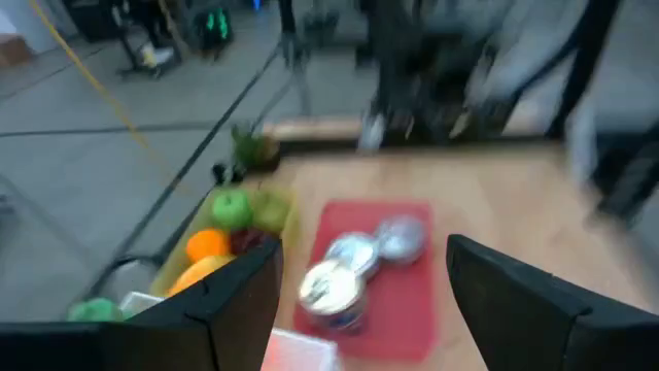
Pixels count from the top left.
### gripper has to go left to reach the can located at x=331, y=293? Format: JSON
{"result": true}

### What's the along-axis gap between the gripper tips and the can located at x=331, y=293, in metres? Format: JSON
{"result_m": 0.25}

